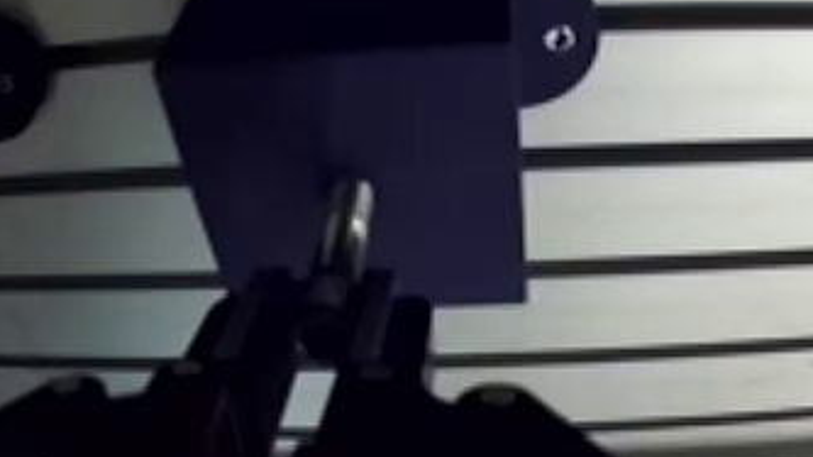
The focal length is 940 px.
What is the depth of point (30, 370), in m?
0.373
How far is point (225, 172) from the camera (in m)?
0.200
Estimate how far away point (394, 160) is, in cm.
19.9
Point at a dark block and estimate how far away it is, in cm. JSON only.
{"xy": [335, 69], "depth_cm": 18.4}
